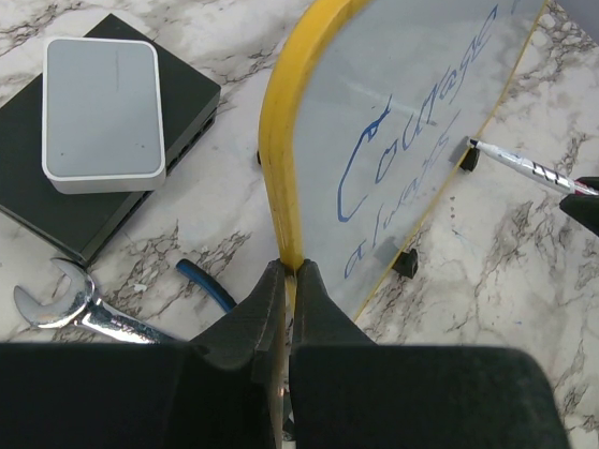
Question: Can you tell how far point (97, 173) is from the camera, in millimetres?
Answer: 258

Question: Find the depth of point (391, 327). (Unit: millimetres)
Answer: 356

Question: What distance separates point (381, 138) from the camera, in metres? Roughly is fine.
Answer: 0.15

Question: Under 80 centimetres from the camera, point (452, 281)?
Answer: yes

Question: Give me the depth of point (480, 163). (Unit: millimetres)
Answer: 437

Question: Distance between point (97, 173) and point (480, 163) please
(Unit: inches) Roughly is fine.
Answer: 14

